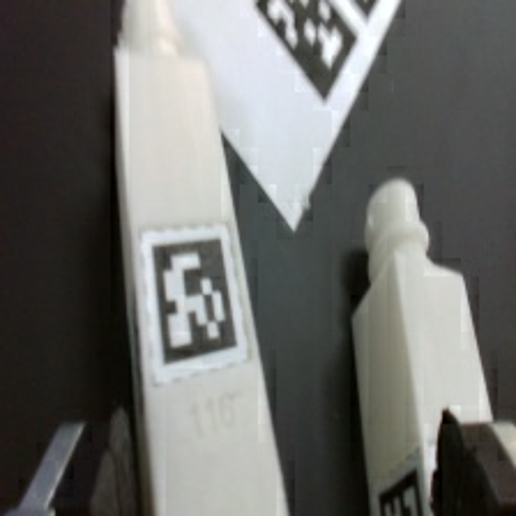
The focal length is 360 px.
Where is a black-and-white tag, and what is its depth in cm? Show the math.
Location: (194, 309)
Opposite edges: (149, 307), (238, 298)
Span in the image = sqrt((238 - 149)**2 + (307 - 298)**2) = 89 px
Real span ~ 2.4 cm
Distance from the camera = focal length * real span / span in the image = 360 * 2.4 / 89 = 9.7 cm
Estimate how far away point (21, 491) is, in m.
0.098
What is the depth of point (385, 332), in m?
0.127
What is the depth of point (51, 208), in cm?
12.6
